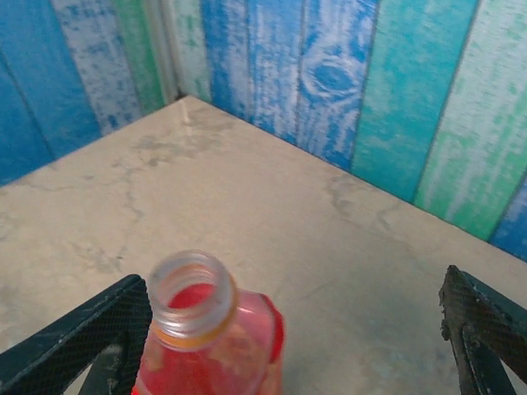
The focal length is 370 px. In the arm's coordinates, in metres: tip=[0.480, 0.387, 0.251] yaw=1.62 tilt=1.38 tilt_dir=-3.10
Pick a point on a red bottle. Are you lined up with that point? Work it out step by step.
Red bottle: at (215, 338)
Where the gripper would land if lowered straight down: below the image
Error right in the image ≈ -0.026 m
Error up in the image ≈ 0.005 m
Image right, in the arm's axes = (cos(yaw), sin(yaw)) = (cos(1.62), sin(1.62)) = (-0.049, 0.999)
Image up, in the arm's axes = (-sin(yaw), cos(yaw)) = (-0.999, -0.049)
Move = error right × image right + error up × image up = -0.026 × (-0.049, 0.999) + 0.005 × (-0.999, -0.049) = (-0.004, -0.026) m
Target = tip + move = (0.480, 0.387) + (-0.004, -0.026) = (0.476, 0.361) m
Distance to move = √((-0.004)² + (-0.026)²) = 0.026 m
Lined up (within 0.02 m)? 0.026 ≥ 0.02, so no
